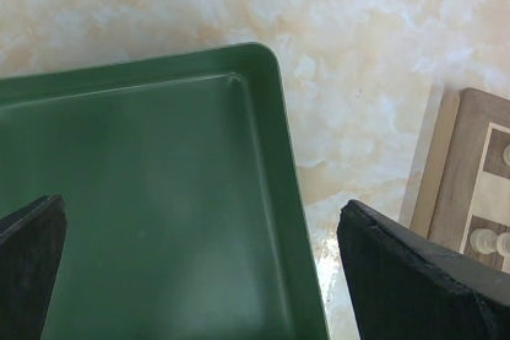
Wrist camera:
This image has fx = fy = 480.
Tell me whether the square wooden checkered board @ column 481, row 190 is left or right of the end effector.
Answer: Right, no doubt.
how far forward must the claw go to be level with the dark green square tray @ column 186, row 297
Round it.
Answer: Roughly 5 centimeters.
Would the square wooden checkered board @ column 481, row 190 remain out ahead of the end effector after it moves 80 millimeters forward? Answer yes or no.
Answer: yes
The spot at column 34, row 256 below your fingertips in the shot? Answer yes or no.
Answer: Yes.
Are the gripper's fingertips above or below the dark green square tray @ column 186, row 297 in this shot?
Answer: In the shot, the gripper's fingertips are above the dark green square tray @ column 186, row 297.
